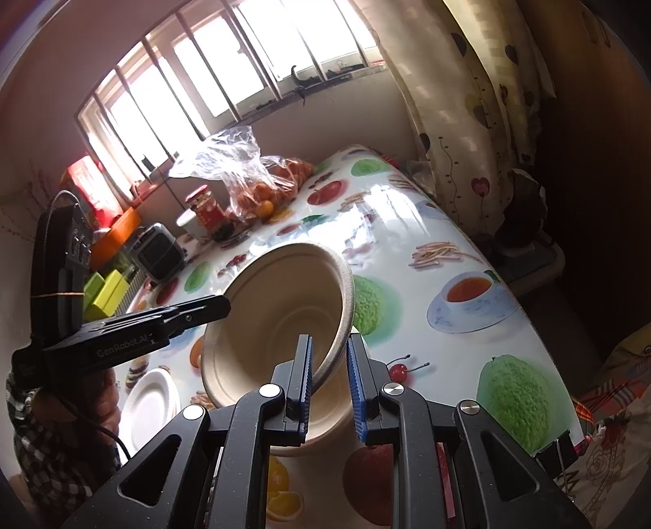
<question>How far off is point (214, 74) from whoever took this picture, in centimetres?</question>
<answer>51.1 cm</answer>
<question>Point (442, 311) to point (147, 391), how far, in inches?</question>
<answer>17.2 in</answer>
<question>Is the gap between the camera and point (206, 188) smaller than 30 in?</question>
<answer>yes</answer>
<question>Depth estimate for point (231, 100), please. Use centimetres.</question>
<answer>58.2 cm</answer>
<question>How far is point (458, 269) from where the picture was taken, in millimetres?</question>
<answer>242 mm</answer>
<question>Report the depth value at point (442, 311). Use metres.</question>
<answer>0.221 m</answer>
